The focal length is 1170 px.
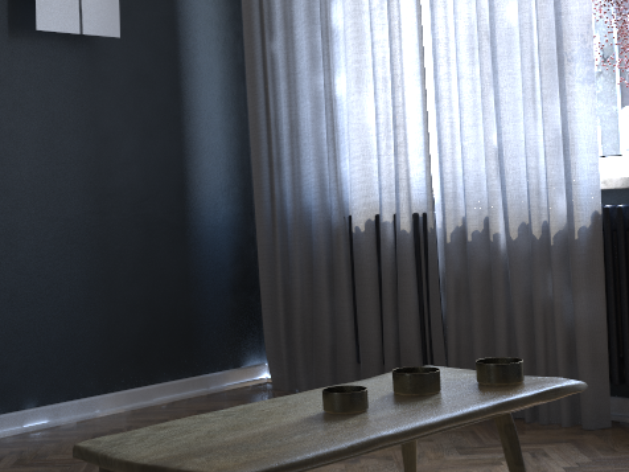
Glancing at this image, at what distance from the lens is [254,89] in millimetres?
5036

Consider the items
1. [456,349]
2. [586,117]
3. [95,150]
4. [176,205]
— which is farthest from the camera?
[176,205]

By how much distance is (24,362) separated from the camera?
442 cm

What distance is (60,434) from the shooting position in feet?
14.1

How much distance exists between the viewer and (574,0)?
3.98m

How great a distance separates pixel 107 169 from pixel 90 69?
1.36 feet

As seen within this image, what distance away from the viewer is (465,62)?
168 inches

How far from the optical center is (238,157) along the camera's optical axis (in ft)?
17.3

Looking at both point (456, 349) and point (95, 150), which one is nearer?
point (456, 349)

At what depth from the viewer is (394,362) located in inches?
182

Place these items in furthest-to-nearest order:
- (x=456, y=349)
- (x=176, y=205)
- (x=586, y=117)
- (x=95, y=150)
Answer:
1. (x=176, y=205)
2. (x=95, y=150)
3. (x=456, y=349)
4. (x=586, y=117)

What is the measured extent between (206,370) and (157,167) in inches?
36.3

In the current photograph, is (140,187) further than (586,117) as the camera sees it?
Yes

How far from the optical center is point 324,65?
15.6ft

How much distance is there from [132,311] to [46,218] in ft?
1.87

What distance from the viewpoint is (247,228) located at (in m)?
5.31

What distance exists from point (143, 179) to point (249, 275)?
2.43ft

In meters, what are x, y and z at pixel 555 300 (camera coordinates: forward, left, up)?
(4.06, -0.80, -0.22)

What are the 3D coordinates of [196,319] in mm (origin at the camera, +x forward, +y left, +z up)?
(5070, 514, -362)

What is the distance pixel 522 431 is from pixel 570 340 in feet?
1.14

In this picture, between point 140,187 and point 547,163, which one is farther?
point 140,187

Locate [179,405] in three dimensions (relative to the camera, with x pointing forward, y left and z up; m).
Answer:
(4.82, 0.56, -0.70)

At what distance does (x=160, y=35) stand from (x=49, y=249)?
108 centimetres
